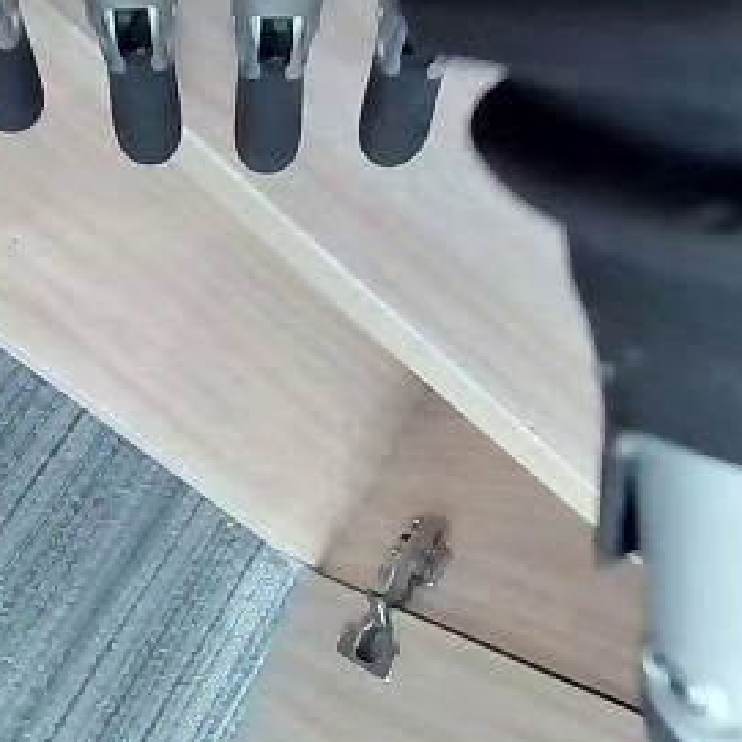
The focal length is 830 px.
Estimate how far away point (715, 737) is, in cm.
7.0
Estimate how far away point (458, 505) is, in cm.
54.1
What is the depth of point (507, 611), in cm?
45.8
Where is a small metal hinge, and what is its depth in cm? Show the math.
Position in the image: (412, 565)
Endpoints: (358, 667), (436, 516)
Size in the image = √((436 − 358)² + (667 − 516)²) = 170 px
Real size ≈ 10.8 cm
Distance from the camera = focal length × real size ÷ size in the image = 830 × 10.8 ÷ 170 = 52.7 cm
